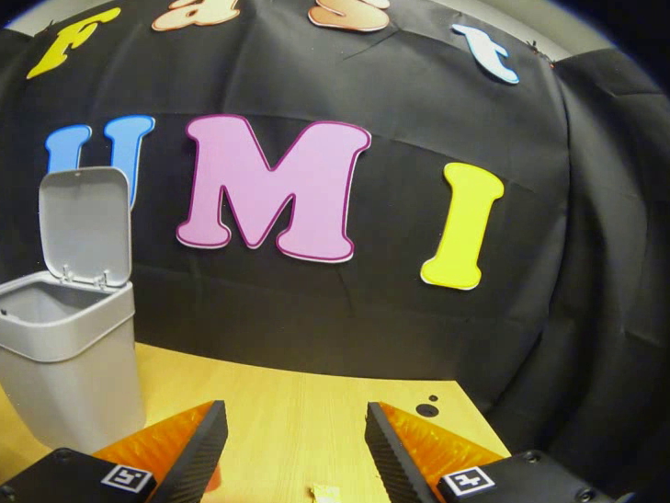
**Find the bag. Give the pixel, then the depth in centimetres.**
not in this picture

**Please determine whether the spot at column 263, row 391 is closer to the camera than the spot at column 117, row 187.**
no

**Where in the image do you see the table, and how far from the camera (in centimetres)?**
column 284, row 392, 57.7 cm

